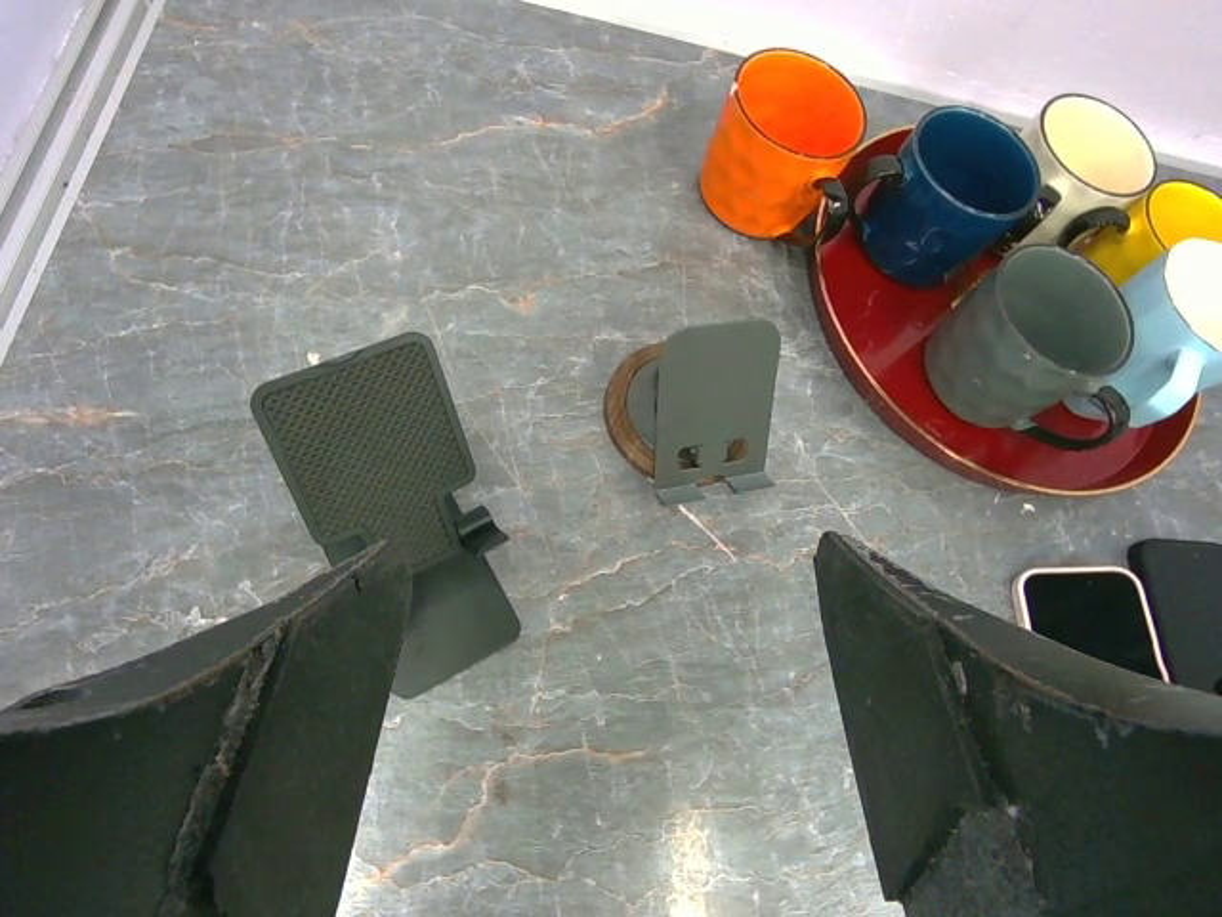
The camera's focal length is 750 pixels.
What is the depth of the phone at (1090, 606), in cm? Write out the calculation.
Real size ≈ 8.9 cm
Edge pixels: (1015, 582), (1150, 626)
Apparent size = sqrt((1150 - 1015)^2 + (626 - 582)^2) = 142 px
Depth = focal length * real size / apparent size = 750 * 8.9 / 142 = 47.0 cm
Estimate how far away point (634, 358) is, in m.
0.457
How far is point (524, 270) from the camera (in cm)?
47.0
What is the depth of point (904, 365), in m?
0.500
